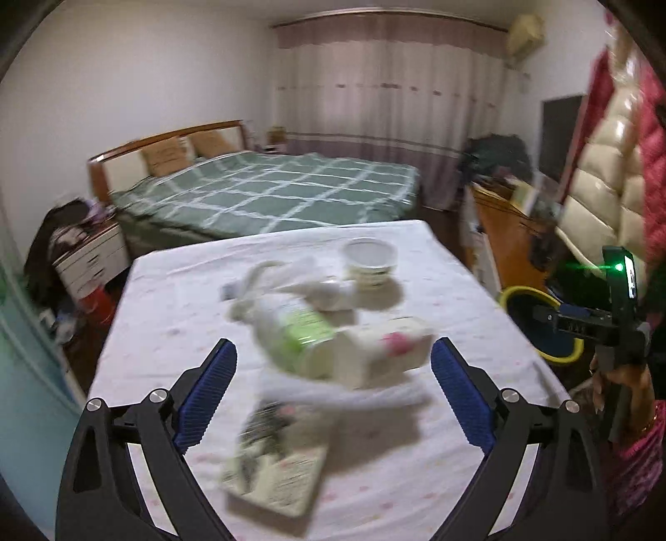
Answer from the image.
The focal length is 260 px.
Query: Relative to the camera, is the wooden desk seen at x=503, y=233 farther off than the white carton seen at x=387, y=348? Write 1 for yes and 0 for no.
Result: 1
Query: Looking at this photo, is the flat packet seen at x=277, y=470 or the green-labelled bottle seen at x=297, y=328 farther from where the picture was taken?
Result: green-labelled bottle
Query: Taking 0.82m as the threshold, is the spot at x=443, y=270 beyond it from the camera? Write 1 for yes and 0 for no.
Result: 0
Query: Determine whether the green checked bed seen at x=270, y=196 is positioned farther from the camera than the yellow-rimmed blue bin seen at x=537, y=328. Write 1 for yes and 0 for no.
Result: 1
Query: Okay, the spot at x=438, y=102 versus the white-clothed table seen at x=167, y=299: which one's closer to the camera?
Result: white-clothed table seen at x=167, y=299
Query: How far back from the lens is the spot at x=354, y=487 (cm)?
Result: 16.5
